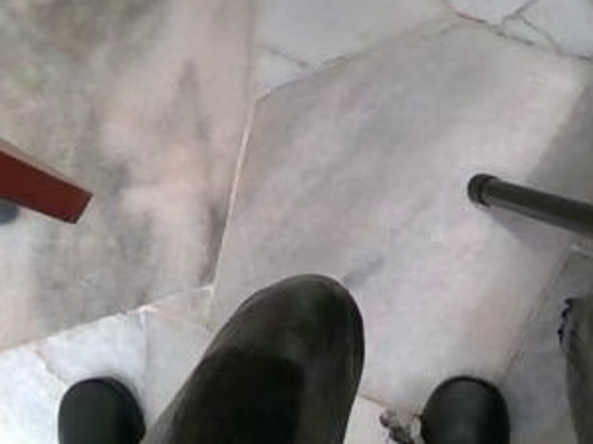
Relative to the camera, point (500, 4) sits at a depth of 65.5 centimeters.
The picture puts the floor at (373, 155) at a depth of 66.7 centimeters.
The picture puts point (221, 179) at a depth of 69.4 centimeters.
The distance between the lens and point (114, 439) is 66.2 centimeters.
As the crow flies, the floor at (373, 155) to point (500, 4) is 16.1 centimeters.
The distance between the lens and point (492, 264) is 63.5 centimeters.
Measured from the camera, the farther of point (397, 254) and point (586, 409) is point (397, 254).
